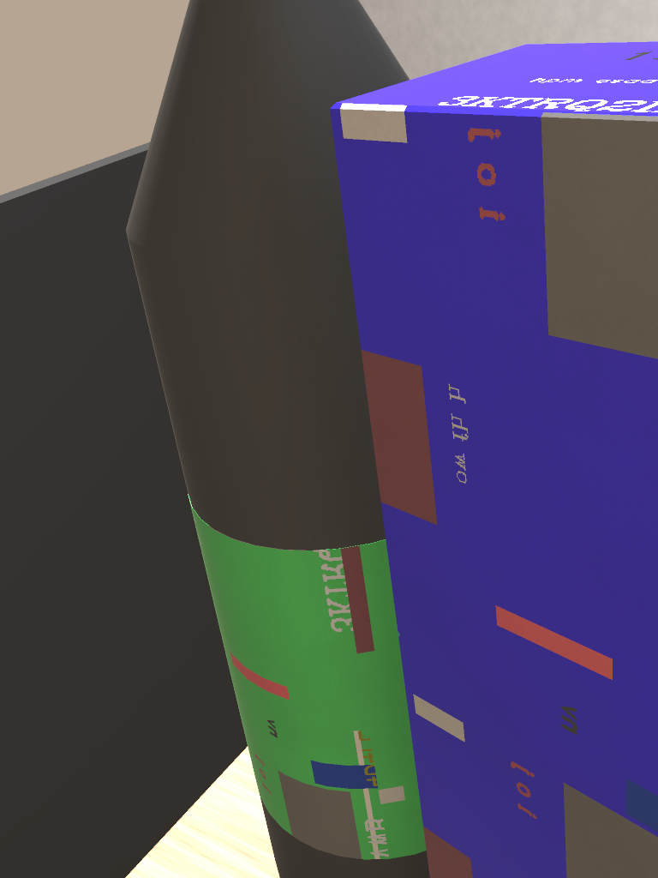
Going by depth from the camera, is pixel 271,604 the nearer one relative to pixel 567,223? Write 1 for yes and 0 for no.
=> 0
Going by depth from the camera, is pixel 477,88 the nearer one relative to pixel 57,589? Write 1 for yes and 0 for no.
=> 1
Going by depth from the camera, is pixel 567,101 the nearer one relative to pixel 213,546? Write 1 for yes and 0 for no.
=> 1
